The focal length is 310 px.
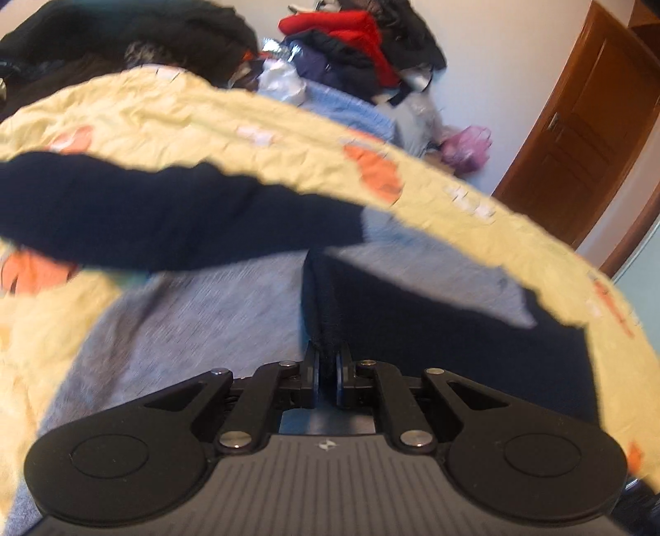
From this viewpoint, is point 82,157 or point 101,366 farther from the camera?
point 82,157

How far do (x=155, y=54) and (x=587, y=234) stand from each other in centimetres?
280.0

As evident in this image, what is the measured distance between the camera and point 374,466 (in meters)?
0.051

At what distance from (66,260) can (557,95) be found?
2.451 meters

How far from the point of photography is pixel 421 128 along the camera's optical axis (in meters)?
1.507

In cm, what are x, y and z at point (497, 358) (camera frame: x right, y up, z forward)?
(13.4, -6.6, 21.0)

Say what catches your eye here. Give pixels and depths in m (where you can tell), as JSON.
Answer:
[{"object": "small grey knit sweater", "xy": [198, 309], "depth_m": 0.159}, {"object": "wooden door", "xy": [578, 123]}, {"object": "yellow bedspread", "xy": [164, 115], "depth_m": 0.308}]

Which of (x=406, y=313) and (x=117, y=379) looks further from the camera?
(x=406, y=313)

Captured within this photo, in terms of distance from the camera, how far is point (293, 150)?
33.8 centimetres

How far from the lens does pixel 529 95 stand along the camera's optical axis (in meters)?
1.508

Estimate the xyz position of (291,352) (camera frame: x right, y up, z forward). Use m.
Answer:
(-0.020, -0.043, 0.163)

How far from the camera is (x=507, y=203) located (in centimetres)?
194.8

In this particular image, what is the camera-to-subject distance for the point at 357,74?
48.43 inches

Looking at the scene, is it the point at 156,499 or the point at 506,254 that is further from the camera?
the point at 506,254

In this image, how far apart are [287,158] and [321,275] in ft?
0.613

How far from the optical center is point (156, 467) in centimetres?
4.4

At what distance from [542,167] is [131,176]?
236.7 centimetres

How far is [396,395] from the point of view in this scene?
0.261 feet
